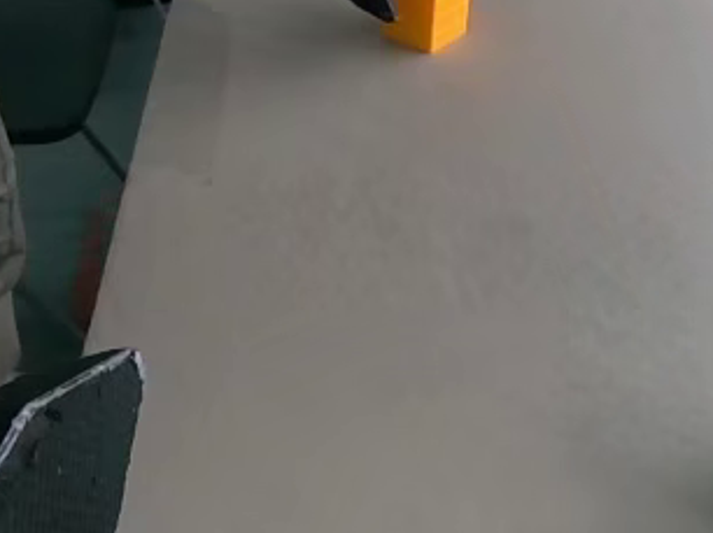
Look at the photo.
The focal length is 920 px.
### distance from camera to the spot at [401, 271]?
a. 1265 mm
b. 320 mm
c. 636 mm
b. 320 mm

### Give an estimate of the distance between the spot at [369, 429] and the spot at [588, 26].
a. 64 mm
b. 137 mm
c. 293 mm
c. 293 mm

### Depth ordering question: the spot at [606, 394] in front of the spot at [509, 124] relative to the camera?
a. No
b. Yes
b. Yes

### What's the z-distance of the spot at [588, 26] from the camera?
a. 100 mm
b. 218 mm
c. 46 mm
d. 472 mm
d. 472 mm

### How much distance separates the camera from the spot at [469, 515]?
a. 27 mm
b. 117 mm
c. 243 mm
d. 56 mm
c. 243 mm

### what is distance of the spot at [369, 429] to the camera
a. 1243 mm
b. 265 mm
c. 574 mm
b. 265 mm

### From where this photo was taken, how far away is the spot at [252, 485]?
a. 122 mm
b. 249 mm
b. 249 mm

